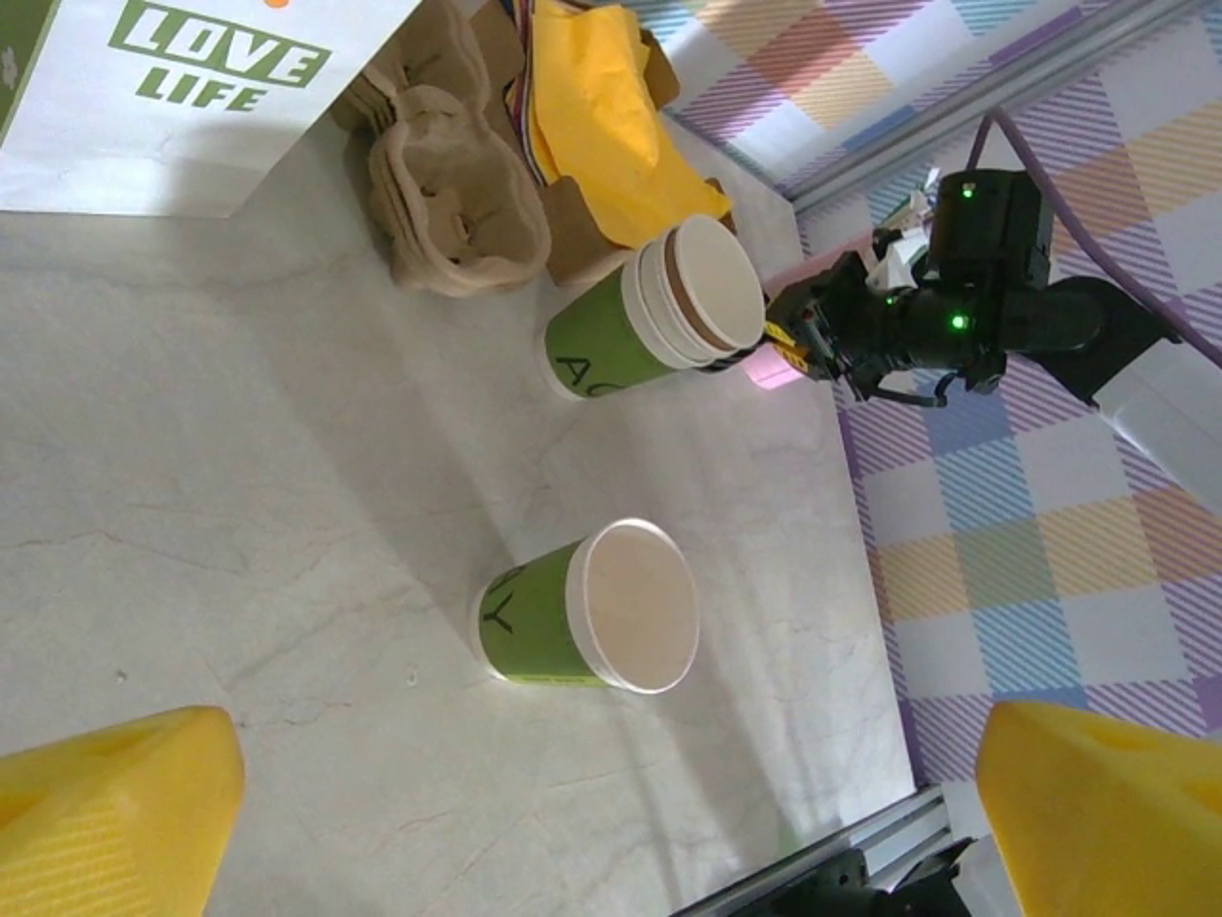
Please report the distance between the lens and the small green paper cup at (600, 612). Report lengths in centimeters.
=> Approximately 36.3 cm
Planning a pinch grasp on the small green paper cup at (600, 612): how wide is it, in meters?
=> Approximately 0.072 m
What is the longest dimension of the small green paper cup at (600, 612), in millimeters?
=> Approximately 124 mm
